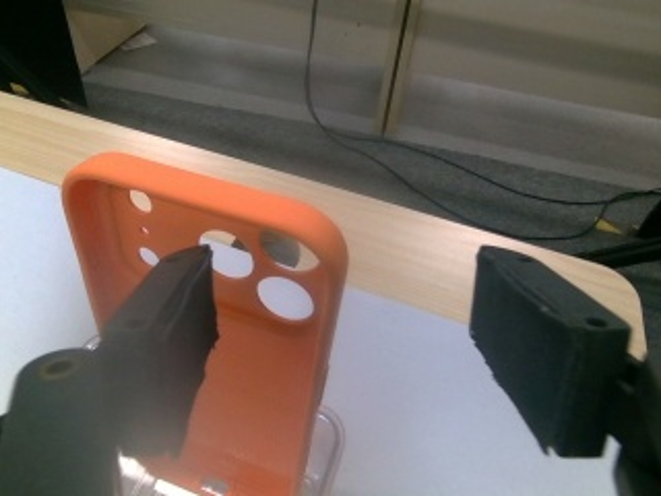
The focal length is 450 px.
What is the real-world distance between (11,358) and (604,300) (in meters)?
0.364

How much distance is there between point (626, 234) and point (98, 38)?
6.459 ft

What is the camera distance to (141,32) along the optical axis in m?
1.860

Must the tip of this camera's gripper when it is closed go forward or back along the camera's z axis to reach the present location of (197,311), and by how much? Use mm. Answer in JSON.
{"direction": "back", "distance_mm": 26}

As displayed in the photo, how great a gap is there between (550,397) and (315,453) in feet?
0.519

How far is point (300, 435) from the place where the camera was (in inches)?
5.97

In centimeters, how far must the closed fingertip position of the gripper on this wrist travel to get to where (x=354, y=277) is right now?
19.3

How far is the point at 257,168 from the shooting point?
14.64 inches

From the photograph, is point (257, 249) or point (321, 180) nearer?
point (257, 249)

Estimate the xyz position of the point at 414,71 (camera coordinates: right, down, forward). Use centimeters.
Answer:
(24.0, -51.1, 131.0)

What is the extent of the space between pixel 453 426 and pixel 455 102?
141.0 centimetres

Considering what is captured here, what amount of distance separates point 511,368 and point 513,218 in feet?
4.595

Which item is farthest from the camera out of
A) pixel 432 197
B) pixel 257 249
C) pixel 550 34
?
pixel 432 197

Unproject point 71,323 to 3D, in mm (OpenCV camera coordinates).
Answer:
(-145, 42, 241)

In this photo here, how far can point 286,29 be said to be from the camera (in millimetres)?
1290

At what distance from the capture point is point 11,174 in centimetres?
31.4

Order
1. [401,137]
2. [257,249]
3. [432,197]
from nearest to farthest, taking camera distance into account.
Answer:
[257,249] < [432,197] < [401,137]

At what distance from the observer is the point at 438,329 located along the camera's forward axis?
259 millimetres

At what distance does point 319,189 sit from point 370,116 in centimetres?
121.5

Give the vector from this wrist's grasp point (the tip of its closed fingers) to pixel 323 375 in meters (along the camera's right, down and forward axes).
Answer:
(-0.005, 0.030, 0.022)

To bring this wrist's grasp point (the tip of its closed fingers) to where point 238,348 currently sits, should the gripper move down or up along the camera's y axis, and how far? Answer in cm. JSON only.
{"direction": "down", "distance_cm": 2.2}

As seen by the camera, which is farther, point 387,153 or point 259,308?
point 387,153

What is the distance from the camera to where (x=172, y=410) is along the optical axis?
0.077 metres

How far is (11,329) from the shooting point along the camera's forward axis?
0.236m

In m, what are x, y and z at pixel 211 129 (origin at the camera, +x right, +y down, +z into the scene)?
(-0.413, -0.412, 1.532)

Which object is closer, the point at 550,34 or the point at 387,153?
the point at 550,34

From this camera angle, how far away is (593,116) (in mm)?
1455
